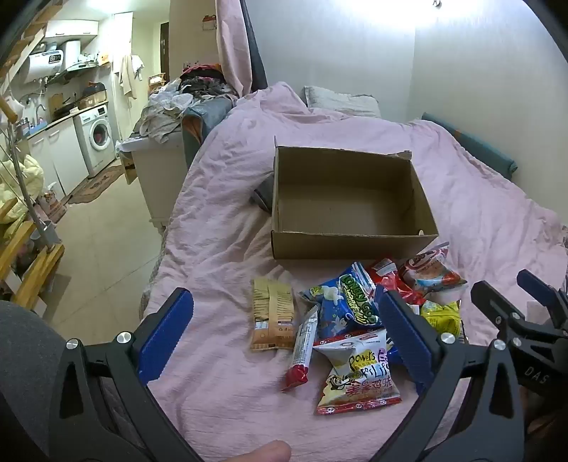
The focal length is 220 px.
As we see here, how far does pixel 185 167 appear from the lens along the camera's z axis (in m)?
0.793

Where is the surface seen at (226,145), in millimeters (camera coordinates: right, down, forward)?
(-167, -235, 578)

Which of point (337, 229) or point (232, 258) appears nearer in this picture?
point (232, 258)

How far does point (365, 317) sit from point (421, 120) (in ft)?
4.720

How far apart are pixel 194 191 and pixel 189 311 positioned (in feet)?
1.356

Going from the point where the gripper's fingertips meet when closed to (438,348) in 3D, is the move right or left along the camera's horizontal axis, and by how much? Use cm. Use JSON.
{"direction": "right", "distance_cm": 5.5}

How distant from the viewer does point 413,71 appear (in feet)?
4.408

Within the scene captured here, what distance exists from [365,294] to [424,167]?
714mm

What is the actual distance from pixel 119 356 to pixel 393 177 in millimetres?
514

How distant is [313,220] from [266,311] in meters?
0.213

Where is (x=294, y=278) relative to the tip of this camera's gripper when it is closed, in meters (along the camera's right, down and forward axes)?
(0.015, 0.045, 0.212)

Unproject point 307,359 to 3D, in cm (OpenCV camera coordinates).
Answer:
(2.4, 14.2, 20.6)

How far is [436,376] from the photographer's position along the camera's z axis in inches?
1.74

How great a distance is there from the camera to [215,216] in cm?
45.1

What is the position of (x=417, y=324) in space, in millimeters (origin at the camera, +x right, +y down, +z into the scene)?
(54, 39, 71)

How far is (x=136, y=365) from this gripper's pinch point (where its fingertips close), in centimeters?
9.5

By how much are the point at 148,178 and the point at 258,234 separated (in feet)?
2.461

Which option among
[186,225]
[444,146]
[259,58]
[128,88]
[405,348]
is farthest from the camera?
[128,88]

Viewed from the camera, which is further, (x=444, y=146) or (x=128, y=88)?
(x=128, y=88)

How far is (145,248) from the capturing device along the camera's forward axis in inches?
40.74

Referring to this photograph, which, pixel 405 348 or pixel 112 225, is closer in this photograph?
pixel 405 348

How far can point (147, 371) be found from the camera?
2.17 inches

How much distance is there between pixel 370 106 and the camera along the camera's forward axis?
4.868 ft

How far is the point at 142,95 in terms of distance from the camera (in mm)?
2301

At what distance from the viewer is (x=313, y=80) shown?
4.785 feet

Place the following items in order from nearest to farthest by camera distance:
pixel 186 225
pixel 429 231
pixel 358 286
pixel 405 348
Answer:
pixel 405 348
pixel 358 286
pixel 429 231
pixel 186 225

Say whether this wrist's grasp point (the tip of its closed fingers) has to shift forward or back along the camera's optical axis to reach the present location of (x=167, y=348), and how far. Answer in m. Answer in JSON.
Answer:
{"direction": "back", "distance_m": 0.058}
